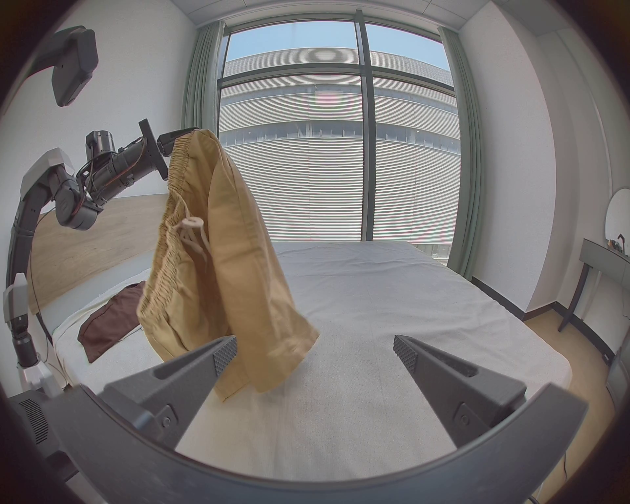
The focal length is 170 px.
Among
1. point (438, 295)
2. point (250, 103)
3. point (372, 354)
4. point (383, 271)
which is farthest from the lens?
point (250, 103)

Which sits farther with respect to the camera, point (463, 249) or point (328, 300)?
point (463, 249)

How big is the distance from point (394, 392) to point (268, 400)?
0.255 m

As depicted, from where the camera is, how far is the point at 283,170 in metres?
1.398

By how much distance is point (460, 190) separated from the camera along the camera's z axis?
1.214 metres

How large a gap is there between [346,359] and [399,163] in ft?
5.038

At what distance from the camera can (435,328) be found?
1.383 ft

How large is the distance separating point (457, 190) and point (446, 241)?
524mm

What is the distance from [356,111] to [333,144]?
40.7cm

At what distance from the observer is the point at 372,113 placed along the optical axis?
114.2 centimetres

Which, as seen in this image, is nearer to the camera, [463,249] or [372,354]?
[372,354]

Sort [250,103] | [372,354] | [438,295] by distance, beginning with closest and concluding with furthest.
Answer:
[372,354] < [438,295] < [250,103]

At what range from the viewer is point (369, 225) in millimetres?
1435

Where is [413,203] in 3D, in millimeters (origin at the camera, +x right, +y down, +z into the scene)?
(896, -443, 1381)

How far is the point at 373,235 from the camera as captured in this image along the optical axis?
1.472 meters

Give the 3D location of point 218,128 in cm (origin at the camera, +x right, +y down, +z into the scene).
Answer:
(-90.0, -114.9, 123.3)

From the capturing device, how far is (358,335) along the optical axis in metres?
0.436

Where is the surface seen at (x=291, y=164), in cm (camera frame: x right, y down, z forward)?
(-20.6, -77.3, 138.4)

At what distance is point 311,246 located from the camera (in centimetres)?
130.5

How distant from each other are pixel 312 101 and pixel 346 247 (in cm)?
135.6

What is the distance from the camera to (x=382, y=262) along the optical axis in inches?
38.02

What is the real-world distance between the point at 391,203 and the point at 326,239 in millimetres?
675
